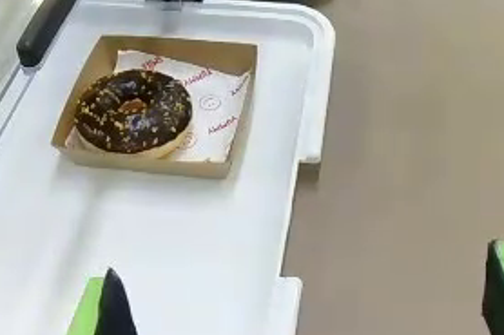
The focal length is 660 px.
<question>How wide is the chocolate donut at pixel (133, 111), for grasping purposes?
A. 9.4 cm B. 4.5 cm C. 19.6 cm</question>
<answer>A.</answer>
